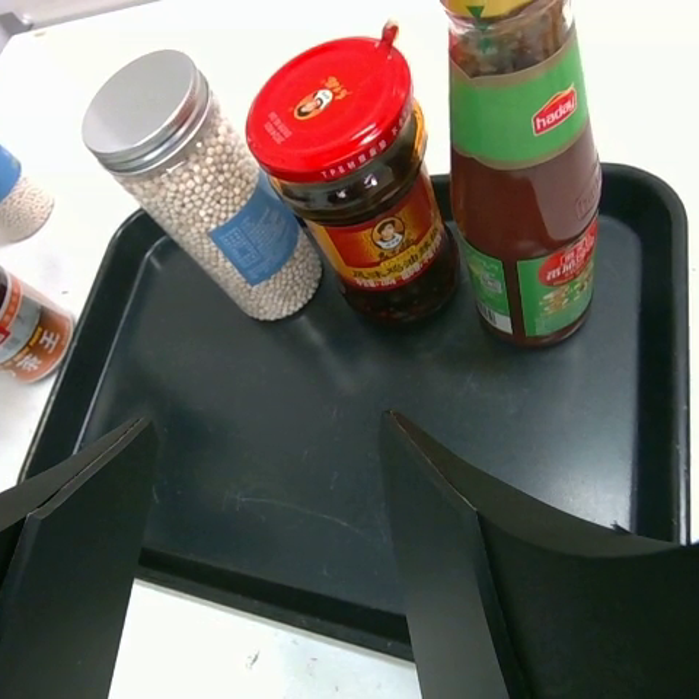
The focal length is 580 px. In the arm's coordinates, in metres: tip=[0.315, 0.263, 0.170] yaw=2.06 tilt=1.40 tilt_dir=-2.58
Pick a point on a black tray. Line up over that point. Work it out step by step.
Black tray: pixel (268, 520)
Where the gripper would land: (405, 538)
Error right in the image ≈ -0.070 m
Error up in the image ≈ 0.016 m
Image right, in the arm's axes = (cos(yaw), sin(yaw)) = (cos(2.06), sin(2.06)) = (-0.470, 0.883)
Image up, in the arm's axes = (-sin(yaw), cos(yaw)) = (-0.883, -0.470)
Move = error right × image right + error up × image up = -0.070 × (-0.470, 0.883) + 0.016 × (-0.883, -0.470) = (0.019, -0.069) m
Target = tip + move = (0.315, 0.263) + (0.019, -0.069) = (0.334, 0.194) m
Length of the move = √(0.019² + (-0.069)²) = 0.072 m
Lined up before the move (within 0.02 m)? 0.072 ≥ 0.02, so no
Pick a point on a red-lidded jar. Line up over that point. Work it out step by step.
Red-lidded jar: pixel (335, 124)
Where the gripper would land: (405, 538)
Error right in the image ≈ 0.023 m (measured in the arm's xy plane; from this camera angle, the point appears left of the landing spot)
Error up in the image ≈ 0.116 m
Image right, in the arm's axes = (cos(yaw), sin(yaw)) = (cos(2.06), sin(2.06)) = (-0.470, 0.883)
Image up, in the arm's axes = (-sin(yaw), cos(yaw)) = (-0.883, -0.470)
Move = error right × image right + error up × image up = 0.023 × (-0.470, 0.883) + 0.116 × (-0.883, -0.470) = (-0.113, -0.034) m
Target = tip + move = (0.315, 0.263) + (-0.113, -0.034) = (0.202, 0.229) m
Length of the move = √((-0.113)² + (-0.034)²) = 0.118 m
Lined up before the move (within 0.02 m)? 0.118 ≥ 0.02, so no
